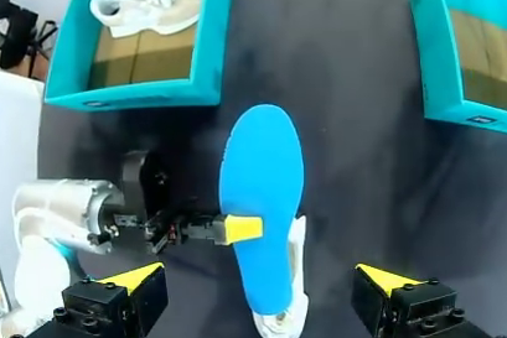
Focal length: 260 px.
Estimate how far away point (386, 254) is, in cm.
46.0
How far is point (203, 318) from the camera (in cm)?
51.8
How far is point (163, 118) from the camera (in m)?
0.509
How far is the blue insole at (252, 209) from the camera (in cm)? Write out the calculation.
True size ≈ 8.0 cm
Endpoints: (222, 209), (296, 209)
Size in the image = 296 - 222 = 74 px
Depth = focal length · true size / size in the image = 260 · 8.0 / 74 = 28.1 cm
